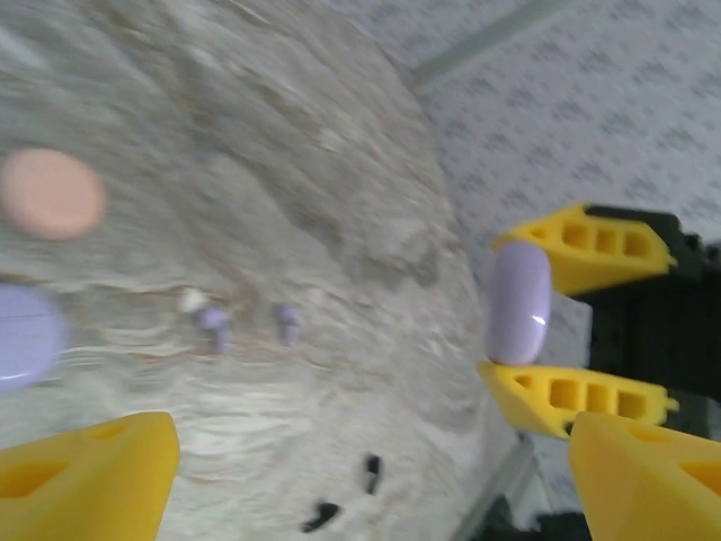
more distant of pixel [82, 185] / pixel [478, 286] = Pixel [478, 286]
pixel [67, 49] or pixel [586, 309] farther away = Pixel [586, 309]
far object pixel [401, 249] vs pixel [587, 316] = Pixel [587, 316]
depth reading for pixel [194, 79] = 362 millimeters
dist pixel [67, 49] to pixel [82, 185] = 106 millimeters
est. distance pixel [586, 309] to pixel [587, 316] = 12 millimeters
